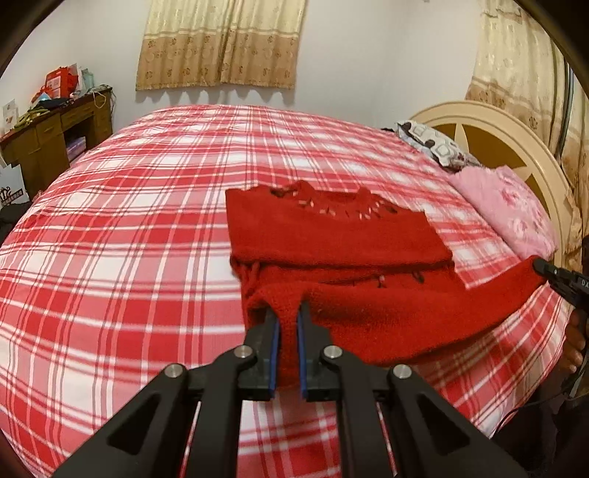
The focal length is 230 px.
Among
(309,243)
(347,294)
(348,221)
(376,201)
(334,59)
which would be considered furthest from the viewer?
(334,59)

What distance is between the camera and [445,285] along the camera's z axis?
303 mm

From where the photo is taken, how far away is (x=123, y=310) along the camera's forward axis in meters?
0.197

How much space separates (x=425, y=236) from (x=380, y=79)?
2304mm

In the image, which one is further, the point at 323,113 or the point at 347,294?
the point at 323,113

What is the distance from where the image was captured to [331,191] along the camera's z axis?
443 mm

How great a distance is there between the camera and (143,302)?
0.213 m

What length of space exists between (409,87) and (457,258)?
198.0 centimetres

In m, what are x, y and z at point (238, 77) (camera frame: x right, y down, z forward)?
(-0.445, -1.554, 1.540)

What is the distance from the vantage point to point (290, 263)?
0.268 metres

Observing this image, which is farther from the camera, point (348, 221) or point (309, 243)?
point (348, 221)

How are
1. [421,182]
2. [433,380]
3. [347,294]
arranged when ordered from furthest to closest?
[421,182], [433,380], [347,294]

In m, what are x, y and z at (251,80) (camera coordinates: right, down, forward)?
(-0.333, -1.541, 1.587)

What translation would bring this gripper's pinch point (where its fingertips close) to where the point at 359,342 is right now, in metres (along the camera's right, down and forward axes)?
(0.048, 0.026, 0.005)

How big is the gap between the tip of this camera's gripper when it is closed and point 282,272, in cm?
13.3

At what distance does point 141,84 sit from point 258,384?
2.455 m

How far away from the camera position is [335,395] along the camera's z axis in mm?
62

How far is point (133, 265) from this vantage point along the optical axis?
9.60 inches

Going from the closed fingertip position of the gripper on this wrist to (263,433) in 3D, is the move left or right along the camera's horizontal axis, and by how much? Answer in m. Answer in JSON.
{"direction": "left", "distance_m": 0.021}

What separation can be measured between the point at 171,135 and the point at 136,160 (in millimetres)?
216

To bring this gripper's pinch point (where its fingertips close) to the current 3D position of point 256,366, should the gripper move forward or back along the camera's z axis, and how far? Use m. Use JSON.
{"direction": "back", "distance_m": 0.059}

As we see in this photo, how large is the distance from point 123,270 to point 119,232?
0.279ft

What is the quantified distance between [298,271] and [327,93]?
2.228m

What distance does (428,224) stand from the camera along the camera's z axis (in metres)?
0.410

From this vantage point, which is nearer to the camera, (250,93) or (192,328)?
(192,328)

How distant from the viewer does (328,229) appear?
0.336 meters

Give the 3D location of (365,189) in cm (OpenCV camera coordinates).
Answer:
(17.2, -13.6, 46.5)
